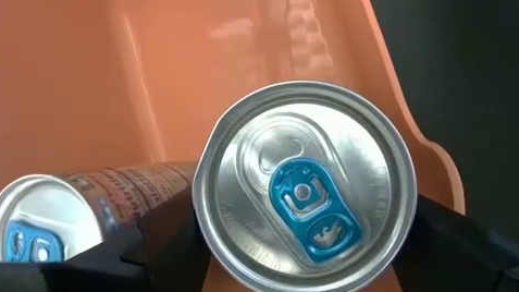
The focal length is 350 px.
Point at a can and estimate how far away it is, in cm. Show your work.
Position in the image: (305, 191)
Opposite edges: (255, 291), (354, 93)
Apparent span = √((354 - 255)² + (291 - 93)²) = 221 px
Physical span ≈ 5.1 cm
Depth = focal length × physical span / apparent span = 350 × 5.1 / 221 = 8.1 cm
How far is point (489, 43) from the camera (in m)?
0.201
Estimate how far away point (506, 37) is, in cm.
19.9
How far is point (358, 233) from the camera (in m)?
0.081
